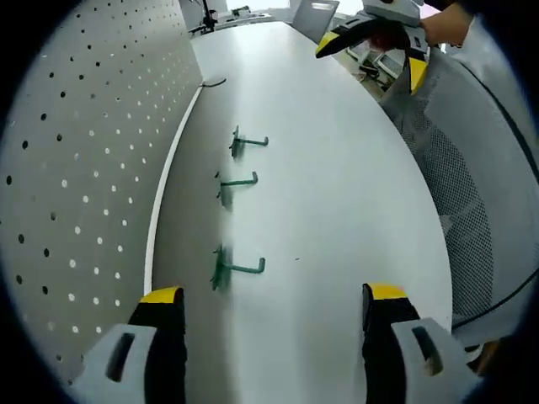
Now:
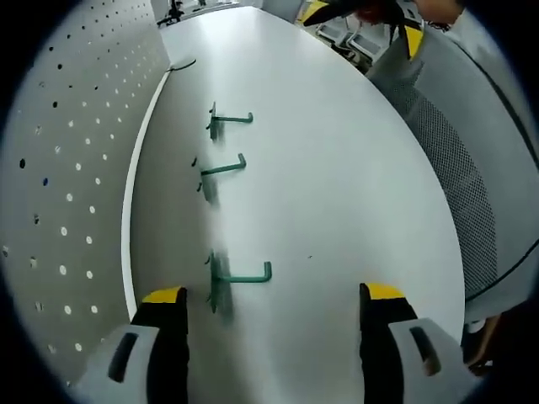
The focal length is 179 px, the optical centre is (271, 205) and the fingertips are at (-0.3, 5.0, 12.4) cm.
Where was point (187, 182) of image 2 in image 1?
[209, 189]
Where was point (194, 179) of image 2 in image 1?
[215, 188]
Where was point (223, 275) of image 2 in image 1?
[226, 263]
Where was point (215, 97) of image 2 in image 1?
[239, 119]
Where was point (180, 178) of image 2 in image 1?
[204, 186]
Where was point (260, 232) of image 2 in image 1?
[261, 234]
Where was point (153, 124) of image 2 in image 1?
[184, 139]
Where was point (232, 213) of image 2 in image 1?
[242, 216]
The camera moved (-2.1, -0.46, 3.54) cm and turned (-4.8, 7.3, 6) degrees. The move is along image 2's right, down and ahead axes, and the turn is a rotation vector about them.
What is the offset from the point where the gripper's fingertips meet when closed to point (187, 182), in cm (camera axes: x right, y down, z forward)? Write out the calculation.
In image 1: (209, 189)
Lens distortion: small
With the camera's turn undone = (209, 189) rotated by (4.8, -7.3, -6) degrees = (179, 181)
Disparity in x = 179 - 187 = -8 px, too small to triangulate
Estimated depth ≈ 14.7 cm
Right of the camera ≈ -7.6 cm
Down from the camera ≈ -2.1 cm
Offset = (right, down, depth) - fingertips = (-7.6, -2.1, 14.7) - (-0.3, 5.0, 12.4) = (-7.3, -7.1, 2.3) cm
Would the fingertips close on that exact spot? no
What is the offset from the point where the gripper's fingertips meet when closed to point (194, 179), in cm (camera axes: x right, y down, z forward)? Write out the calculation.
In image 1: (215, 188)
Lens distortion: small
With the camera's turn undone = (215, 188) rotated by (4.8, -7.3, -6) degrees = (186, 179)
Disparity in x = 186 - 194 = -8 px, too small to triangulate
Estimated depth ≈ 14.8 cm
Right of the camera ≈ -6.9 cm
Down from the camera ≈ -2.3 cm
Offset = (right, down, depth) - fingertips = (-6.9, -2.3, 14.8) - (-0.3, 5.0, 12.4) = (-6.6, -7.3, 2.4) cm
Would the fingertips close on that exact spot? no
